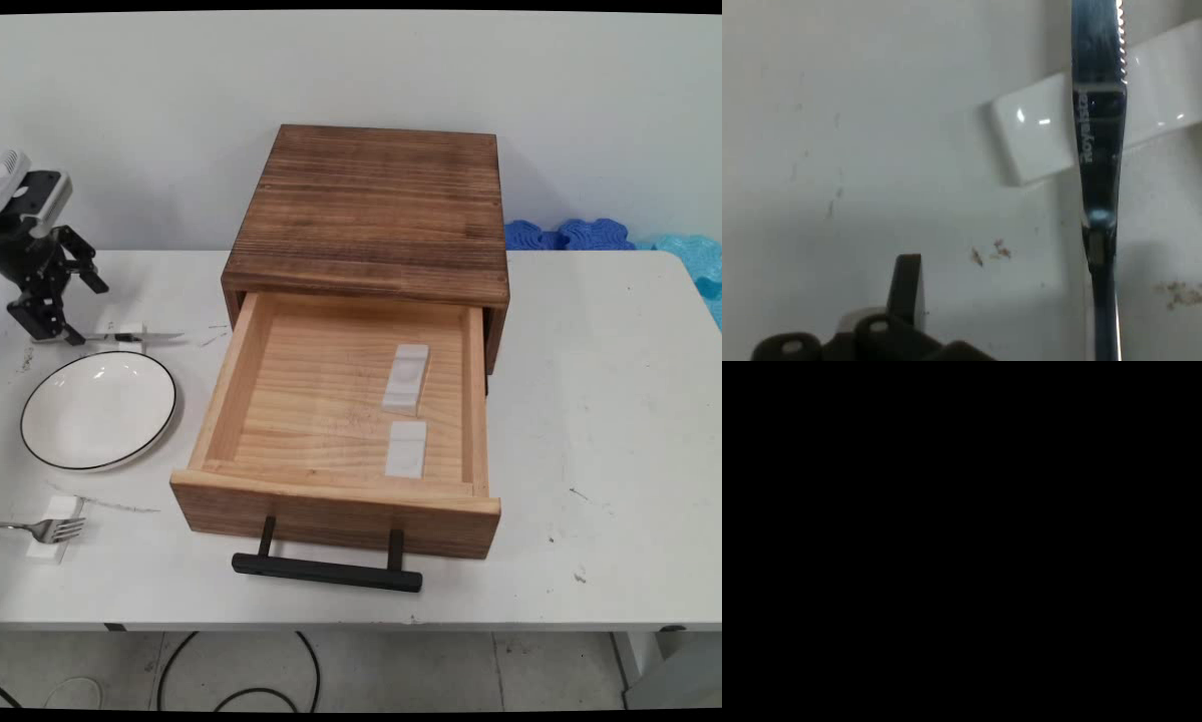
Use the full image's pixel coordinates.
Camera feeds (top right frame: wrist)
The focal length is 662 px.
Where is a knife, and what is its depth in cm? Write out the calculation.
Pixel: (1097, 136)
Edges: (1077, 151), (1122, 149)
Span in the image = √((1122 - 1077)² + (151 - 149)²) = 45 px
Physical span ≈ 1.4 cm
Depth = focal length × physical span / span in the image = 662 × 1.4 / 45 = 20.6 cm
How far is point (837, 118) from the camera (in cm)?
24.0
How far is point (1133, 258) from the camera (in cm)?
22.9
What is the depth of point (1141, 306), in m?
0.23
